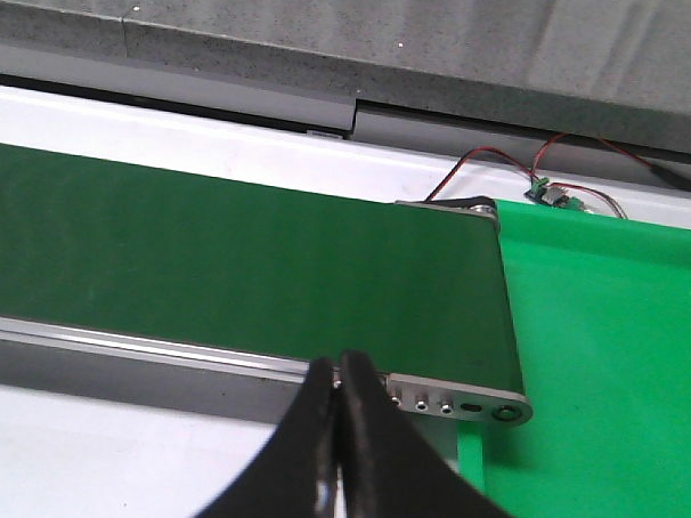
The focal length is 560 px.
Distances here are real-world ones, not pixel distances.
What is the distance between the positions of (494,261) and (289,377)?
16.3 centimetres

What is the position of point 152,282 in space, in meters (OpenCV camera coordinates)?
(-0.114, 0.014, 0.331)

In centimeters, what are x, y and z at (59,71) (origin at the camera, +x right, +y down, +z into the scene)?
(-28.5, -18.7, 55.5)

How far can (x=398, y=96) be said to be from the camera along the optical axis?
1.746 feet

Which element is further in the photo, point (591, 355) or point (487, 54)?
point (487, 54)

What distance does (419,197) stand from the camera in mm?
533

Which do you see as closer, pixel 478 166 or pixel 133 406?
pixel 133 406

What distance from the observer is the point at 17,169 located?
1.259 ft

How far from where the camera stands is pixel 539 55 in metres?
0.573

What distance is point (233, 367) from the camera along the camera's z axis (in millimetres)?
309

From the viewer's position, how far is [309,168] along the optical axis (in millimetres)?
543

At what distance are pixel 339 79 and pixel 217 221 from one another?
0.730 ft

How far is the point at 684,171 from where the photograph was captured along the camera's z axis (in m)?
0.584

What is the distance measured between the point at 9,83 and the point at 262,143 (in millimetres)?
270

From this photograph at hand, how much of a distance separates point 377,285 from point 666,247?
0.956 feet

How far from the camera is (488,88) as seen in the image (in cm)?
51.9

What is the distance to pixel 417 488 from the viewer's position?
2.70 inches

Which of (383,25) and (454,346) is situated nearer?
(454,346)

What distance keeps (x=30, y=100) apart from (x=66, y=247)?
29.9 cm

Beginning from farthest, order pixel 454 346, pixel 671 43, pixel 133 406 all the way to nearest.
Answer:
pixel 671 43 > pixel 133 406 > pixel 454 346

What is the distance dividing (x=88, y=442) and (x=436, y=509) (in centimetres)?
31.9

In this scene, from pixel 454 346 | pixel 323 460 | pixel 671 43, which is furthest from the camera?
pixel 671 43

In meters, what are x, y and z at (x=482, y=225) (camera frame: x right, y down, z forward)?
(0.099, -0.024, 0.409)
